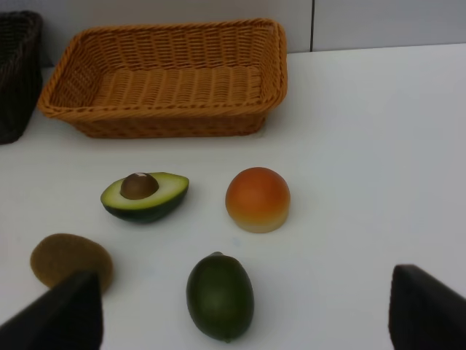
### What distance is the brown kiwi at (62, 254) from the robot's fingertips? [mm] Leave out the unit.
322

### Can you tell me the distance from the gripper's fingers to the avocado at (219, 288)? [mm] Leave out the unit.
242

